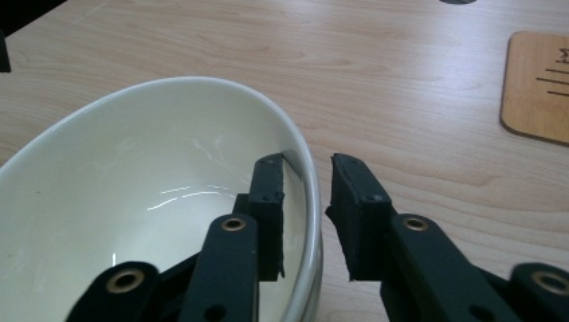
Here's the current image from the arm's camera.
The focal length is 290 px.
Relative to the camera, pixel column 204, row 59 is deeper than pixel column 375, row 260 by 0.25 m.
Of the two, pixel column 46, row 16 and pixel column 542, row 235, the farther is pixel column 46, row 16.
As the crow flies, pixel column 242, row 63 to pixel column 51, row 94 is 0.21 m.
The range from the camera to pixel column 51, row 94 is 0.31 m.
Relative to the camera, pixel column 242, row 63 sits at a depth of 0.31 m.
From where the picture was taken, pixel column 112, row 47 is about 0.36 m away.
